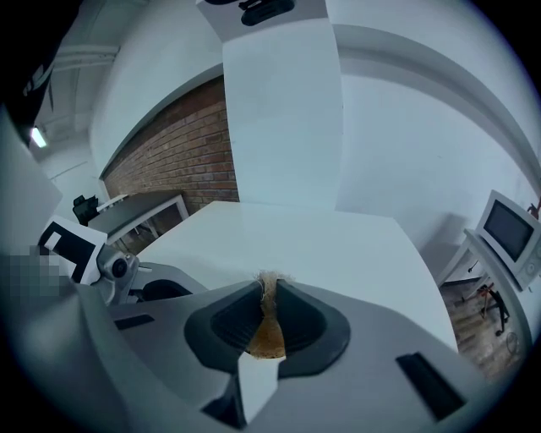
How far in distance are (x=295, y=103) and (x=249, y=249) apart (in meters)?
0.454

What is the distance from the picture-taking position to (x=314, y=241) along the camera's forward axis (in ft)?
1.078

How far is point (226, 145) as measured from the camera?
649mm

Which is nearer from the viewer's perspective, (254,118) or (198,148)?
(254,118)

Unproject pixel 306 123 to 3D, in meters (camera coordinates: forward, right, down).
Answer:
(0.340, 0.108, -0.293)

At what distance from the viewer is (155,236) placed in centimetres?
137.0

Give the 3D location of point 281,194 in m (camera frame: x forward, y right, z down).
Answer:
(0.499, 0.036, -0.089)

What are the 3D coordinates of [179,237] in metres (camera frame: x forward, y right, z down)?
(0.366, -0.305, 0.068)

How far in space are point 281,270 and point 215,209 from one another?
16.02 inches

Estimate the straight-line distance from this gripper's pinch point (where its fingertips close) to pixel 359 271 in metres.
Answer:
0.244

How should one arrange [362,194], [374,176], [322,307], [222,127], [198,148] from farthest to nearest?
[198,148]
[222,127]
[362,194]
[374,176]
[322,307]

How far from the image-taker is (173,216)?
1.032 metres

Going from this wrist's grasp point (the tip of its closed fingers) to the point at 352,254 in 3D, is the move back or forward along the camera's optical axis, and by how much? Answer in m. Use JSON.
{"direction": "forward", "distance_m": 0.168}

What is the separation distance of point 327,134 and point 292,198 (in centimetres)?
25.6

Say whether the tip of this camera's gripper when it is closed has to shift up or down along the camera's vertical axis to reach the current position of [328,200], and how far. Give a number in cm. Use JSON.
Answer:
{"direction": "up", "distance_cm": 11.1}

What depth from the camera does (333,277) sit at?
0.754ft

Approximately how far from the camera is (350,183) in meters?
0.476

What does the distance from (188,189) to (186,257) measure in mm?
845

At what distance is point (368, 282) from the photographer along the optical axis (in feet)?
0.677

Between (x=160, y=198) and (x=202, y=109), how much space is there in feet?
2.410

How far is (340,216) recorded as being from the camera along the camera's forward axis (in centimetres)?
42.5

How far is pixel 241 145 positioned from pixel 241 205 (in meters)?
0.245

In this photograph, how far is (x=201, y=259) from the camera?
28.7cm

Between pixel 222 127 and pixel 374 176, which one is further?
pixel 222 127

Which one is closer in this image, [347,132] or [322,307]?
[322,307]

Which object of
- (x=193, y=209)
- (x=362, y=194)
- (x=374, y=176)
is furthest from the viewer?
(x=193, y=209)

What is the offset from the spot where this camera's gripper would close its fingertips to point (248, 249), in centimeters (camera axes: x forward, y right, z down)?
(20.8, -5.3, 3.2)
